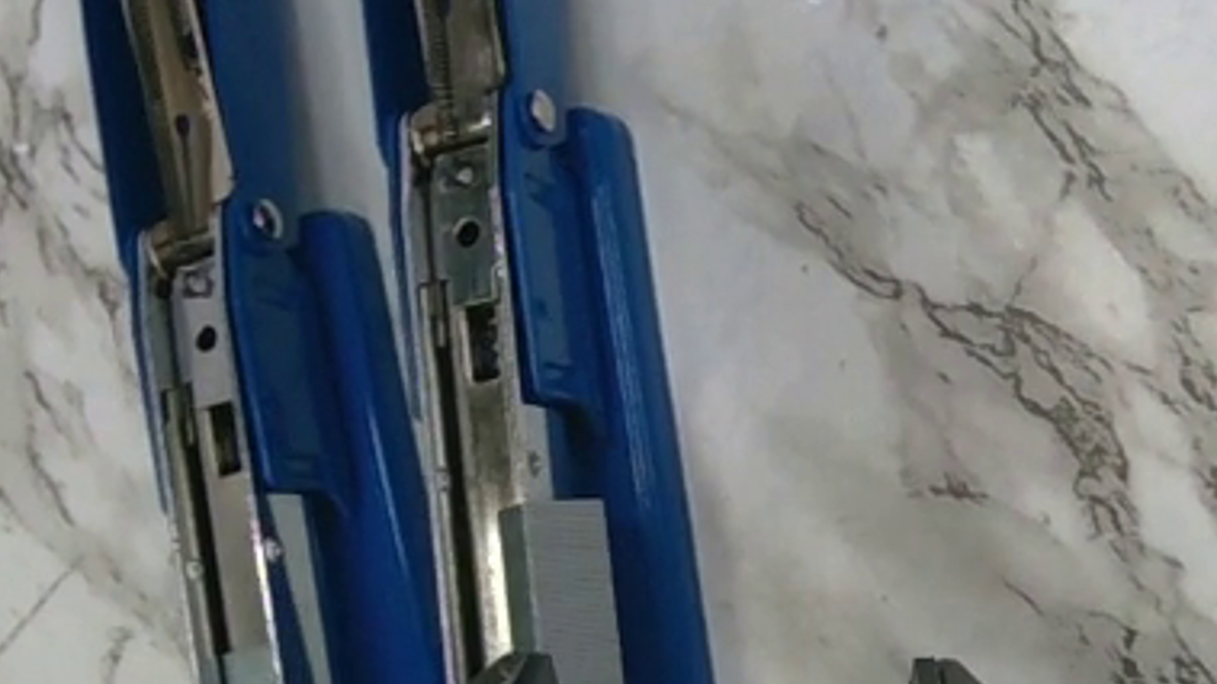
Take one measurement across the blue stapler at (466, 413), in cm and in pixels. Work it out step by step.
True size ≈ 7.8 cm
Opposite edges: (160, 461), (664, 383)
Size in the image = √((664 − 160)² + (461 − 383)²) = 510 px
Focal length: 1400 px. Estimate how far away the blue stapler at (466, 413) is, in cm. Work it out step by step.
Distance = focal length × true size ÷ size in the image = 1400 × 7.8 ÷ 510 = 21.4 cm
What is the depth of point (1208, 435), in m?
0.189
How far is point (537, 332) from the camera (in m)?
0.189
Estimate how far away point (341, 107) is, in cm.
23.2
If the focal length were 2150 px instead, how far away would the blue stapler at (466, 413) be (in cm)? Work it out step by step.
Distance = focal length × true size ÷ size in the image = 2150 × 7.8 ÷ 510 = 32.9 cm
